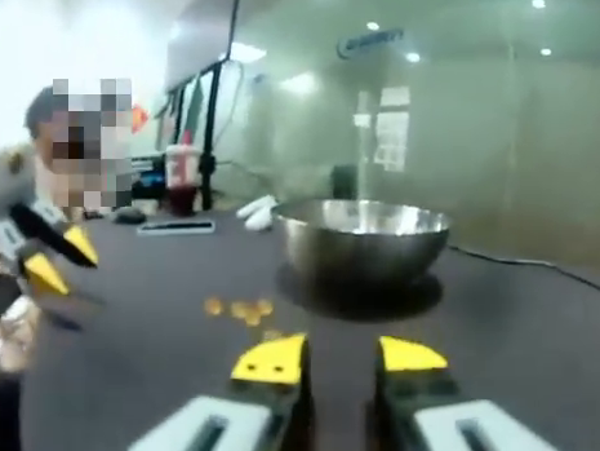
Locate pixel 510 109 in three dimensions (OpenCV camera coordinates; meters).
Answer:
(0.401, -0.228, 0.376)

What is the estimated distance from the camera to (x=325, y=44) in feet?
2.472

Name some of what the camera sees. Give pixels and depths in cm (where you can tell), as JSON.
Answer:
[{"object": "stainless steel bowl", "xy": [364, 241], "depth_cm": 20.1}, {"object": "red cup", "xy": [180, 180], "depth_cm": 65.1}, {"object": "cable", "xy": [590, 279]}]

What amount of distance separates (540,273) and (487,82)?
395 mm

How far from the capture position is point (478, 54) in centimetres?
40.2

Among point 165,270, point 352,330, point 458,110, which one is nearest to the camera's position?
point 352,330

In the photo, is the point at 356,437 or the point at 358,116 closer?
the point at 356,437

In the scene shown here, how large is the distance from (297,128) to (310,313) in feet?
2.580

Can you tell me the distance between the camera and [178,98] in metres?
0.983

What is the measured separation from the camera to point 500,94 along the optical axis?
387mm

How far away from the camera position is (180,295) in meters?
0.270

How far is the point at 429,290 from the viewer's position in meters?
0.296

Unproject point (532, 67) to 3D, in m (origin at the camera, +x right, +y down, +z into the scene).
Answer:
(0.431, -0.306, 0.309)

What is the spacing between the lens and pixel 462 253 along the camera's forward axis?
1.416 ft

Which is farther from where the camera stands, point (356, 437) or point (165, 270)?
point (165, 270)

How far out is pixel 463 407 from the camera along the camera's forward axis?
0.049 m

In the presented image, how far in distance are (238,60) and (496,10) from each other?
123.7cm

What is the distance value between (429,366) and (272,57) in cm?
119.1
